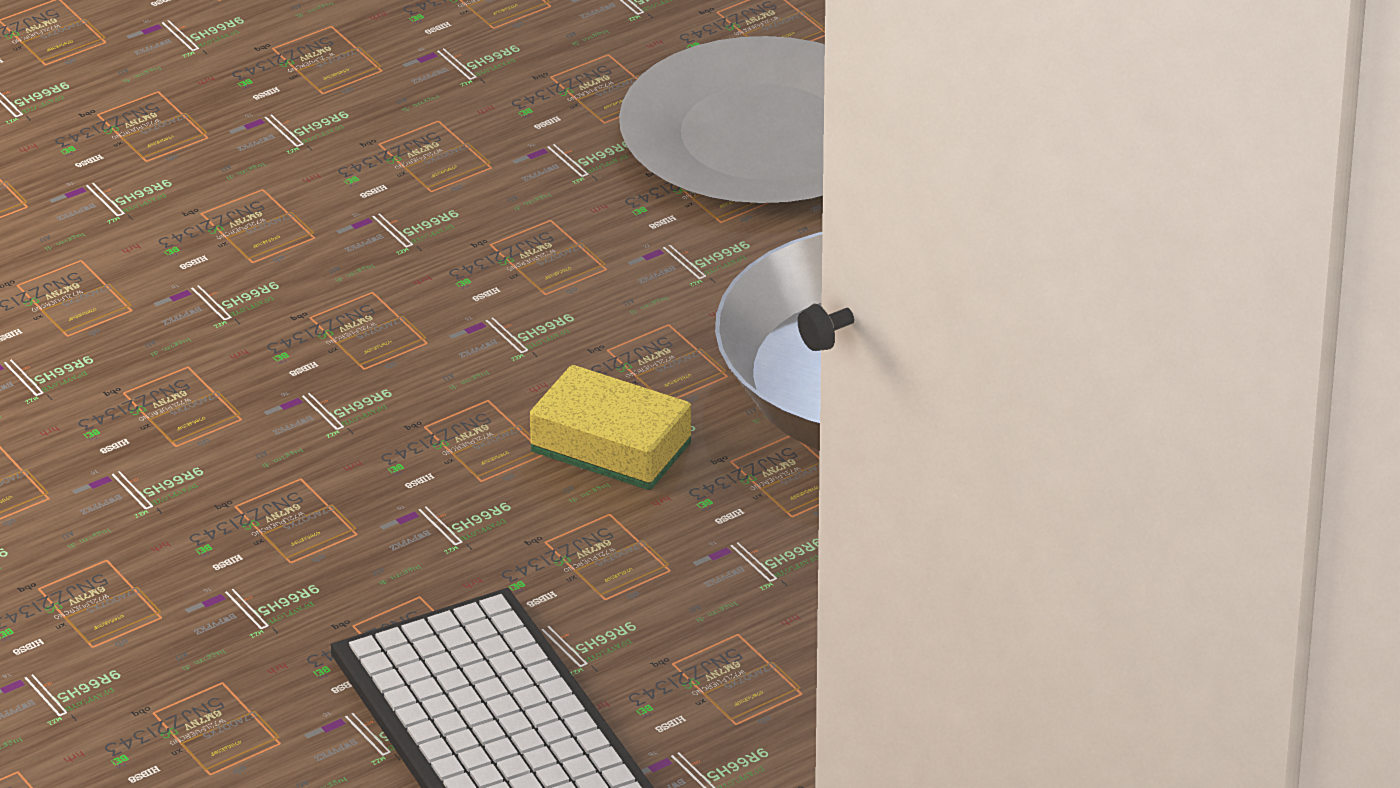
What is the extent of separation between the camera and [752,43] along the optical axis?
4.190 meters

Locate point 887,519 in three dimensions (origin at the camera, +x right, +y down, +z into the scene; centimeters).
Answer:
(10.9, 7.3, 318.9)

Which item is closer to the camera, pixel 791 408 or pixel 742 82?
pixel 791 408

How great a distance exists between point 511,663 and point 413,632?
0.073 m

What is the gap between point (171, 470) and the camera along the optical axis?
3807 millimetres

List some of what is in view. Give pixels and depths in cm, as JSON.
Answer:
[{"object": "plate", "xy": [733, 119], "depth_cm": 413.0}]

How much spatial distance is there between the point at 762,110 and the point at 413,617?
0.646 m

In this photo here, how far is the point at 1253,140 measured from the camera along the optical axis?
270.2 cm

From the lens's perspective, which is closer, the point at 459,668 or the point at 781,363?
the point at 459,668

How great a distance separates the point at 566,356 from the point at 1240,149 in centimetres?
125.0

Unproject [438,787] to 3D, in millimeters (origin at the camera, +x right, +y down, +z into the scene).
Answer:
(-168, 253, 3528)

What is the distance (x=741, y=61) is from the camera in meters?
4.178

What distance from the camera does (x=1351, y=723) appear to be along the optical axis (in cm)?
283.0

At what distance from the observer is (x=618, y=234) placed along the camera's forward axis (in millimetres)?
4022

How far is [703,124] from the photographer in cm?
412.5

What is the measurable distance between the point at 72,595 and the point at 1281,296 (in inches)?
48.03

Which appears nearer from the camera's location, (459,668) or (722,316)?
(459,668)

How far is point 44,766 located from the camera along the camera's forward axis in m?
3.566
